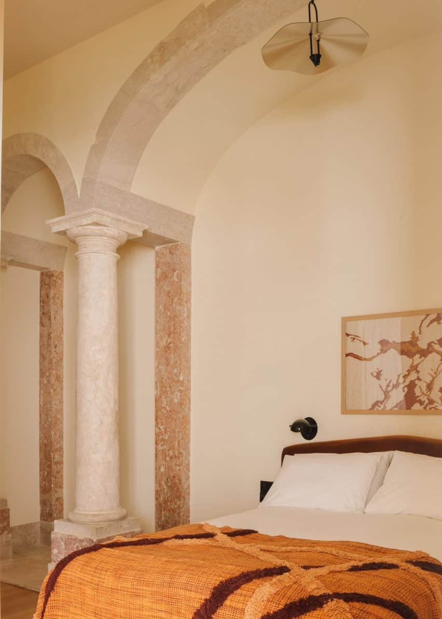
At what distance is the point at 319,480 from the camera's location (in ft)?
12.8

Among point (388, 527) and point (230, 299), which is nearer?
point (388, 527)

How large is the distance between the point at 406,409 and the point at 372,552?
5.63 ft

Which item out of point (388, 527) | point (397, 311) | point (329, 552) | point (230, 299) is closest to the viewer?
point (329, 552)

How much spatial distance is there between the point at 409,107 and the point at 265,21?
1140mm

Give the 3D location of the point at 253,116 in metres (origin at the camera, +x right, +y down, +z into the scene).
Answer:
(0.25, -1.51, 5.10)

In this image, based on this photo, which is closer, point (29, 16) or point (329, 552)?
point (329, 552)

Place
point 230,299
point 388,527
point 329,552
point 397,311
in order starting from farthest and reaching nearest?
1. point 230,299
2. point 397,311
3. point 388,527
4. point 329,552

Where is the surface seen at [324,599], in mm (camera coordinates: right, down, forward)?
(317, 885, 1998)

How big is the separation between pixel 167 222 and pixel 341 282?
149cm

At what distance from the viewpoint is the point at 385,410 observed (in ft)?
14.0

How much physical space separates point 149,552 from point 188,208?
3.31 metres

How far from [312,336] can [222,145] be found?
68.6 inches

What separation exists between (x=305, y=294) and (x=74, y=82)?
2.35 m

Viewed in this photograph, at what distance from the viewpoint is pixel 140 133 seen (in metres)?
4.71

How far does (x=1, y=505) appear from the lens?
572 centimetres

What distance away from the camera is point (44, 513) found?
6.08 metres

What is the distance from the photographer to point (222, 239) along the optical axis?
527 centimetres

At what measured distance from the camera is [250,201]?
203 inches

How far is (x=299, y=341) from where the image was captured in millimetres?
4746

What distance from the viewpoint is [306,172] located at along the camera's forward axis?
4.87 meters

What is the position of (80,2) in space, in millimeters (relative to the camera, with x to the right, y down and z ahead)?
(-942, -2062, 4387)

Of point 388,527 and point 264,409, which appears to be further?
point 264,409
